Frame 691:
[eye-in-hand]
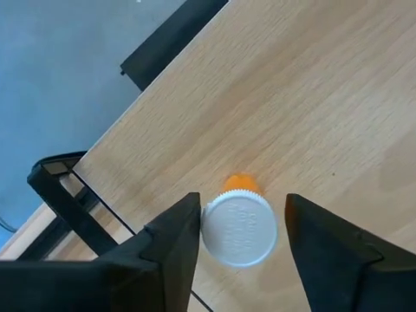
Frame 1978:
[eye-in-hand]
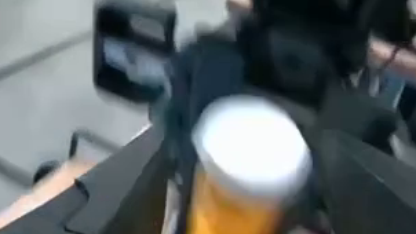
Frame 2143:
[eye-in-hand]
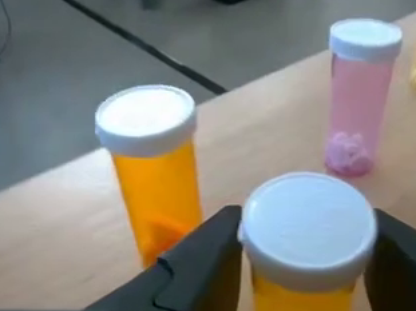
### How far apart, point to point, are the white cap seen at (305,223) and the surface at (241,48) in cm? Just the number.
269.2

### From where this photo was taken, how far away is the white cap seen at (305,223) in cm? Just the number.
8.2

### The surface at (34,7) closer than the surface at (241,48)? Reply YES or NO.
NO

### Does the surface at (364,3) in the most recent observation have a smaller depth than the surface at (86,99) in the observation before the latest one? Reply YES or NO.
NO

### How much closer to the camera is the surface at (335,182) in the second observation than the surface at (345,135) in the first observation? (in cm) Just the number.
4.5

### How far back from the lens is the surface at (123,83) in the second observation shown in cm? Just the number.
24.3

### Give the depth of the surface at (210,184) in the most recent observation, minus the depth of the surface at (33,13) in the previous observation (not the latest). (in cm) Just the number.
-290.8

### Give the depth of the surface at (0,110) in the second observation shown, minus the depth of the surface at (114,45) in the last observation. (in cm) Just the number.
-68.3

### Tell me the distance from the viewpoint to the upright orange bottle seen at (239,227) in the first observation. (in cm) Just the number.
9.1

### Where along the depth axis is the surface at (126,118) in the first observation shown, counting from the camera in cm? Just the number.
16.0

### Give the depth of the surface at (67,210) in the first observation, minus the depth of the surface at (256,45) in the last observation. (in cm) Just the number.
-255.0

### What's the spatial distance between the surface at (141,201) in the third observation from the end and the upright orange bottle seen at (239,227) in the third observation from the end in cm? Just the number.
8.7

